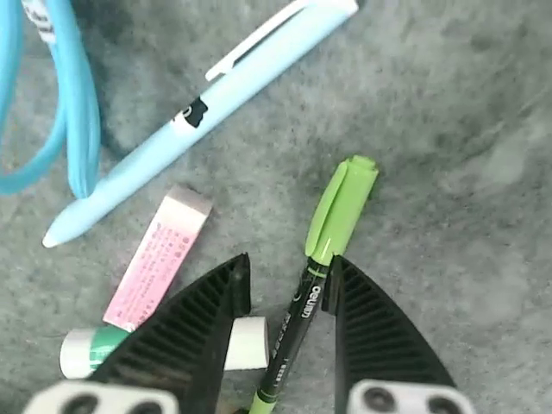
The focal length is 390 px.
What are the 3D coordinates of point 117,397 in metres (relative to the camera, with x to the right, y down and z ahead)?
(-0.030, 0.034, 0.070)

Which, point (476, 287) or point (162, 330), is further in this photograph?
point (476, 287)

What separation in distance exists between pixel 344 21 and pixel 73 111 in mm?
84

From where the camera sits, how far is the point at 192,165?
0.138m

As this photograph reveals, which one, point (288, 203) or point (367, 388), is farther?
point (288, 203)

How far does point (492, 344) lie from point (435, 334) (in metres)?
0.026

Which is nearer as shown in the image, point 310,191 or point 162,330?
point 162,330

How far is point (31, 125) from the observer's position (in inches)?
5.25

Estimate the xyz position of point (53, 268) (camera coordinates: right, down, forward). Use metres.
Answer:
(-0.092, 0.024, 0.156)

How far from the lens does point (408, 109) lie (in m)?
0.130

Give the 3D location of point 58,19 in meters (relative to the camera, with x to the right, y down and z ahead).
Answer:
(-0.056, -0.047, 0.096)

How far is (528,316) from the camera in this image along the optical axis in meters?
0.162

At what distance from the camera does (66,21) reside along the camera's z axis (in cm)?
9.7

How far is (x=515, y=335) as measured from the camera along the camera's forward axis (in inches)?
6.51

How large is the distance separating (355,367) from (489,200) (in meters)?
0.091

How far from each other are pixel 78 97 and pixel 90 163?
24 millimetres

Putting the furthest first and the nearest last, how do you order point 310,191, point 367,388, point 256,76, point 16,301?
point 16,301, point 310,191, point 256,76, point 367,388

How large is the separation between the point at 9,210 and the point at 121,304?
5.5 cm

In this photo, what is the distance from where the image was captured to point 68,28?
98 millimetres

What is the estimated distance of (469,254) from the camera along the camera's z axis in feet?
0.493

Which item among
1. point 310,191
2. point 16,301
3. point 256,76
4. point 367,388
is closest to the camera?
point 367,388

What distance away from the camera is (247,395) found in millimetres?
176

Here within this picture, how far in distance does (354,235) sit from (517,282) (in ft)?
0.227
